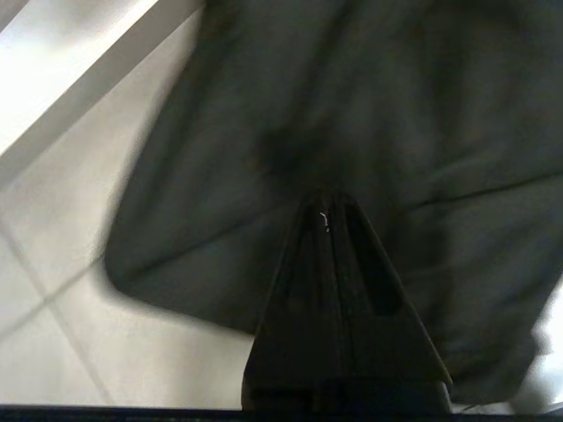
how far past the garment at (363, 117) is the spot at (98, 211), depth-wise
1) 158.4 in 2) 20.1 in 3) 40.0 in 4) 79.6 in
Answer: 2
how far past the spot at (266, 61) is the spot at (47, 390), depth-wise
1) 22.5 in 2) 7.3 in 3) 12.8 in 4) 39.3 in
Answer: 1
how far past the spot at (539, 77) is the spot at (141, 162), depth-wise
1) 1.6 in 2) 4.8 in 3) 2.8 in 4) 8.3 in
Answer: 3
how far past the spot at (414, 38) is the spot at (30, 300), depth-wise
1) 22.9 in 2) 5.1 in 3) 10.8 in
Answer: 1
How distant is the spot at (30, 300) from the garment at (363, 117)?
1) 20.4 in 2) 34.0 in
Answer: 2
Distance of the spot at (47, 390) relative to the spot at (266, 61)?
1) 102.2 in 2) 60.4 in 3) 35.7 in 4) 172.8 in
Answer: 3
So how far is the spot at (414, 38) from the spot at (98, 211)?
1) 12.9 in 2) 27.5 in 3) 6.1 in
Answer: 2
